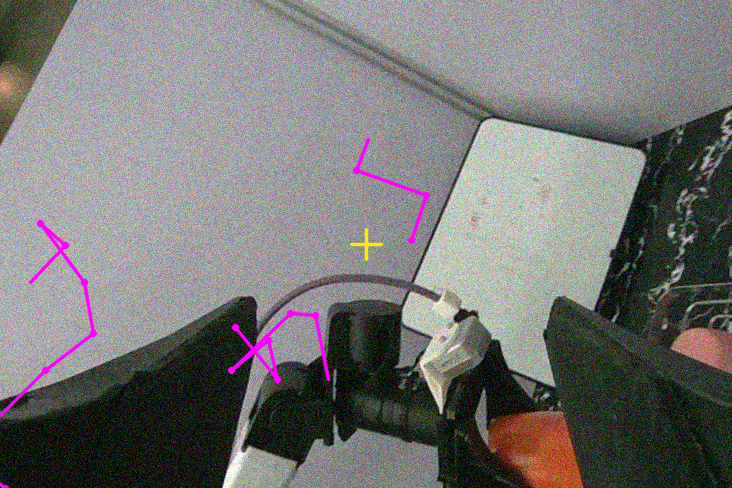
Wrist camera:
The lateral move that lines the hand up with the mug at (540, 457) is 110mm right.
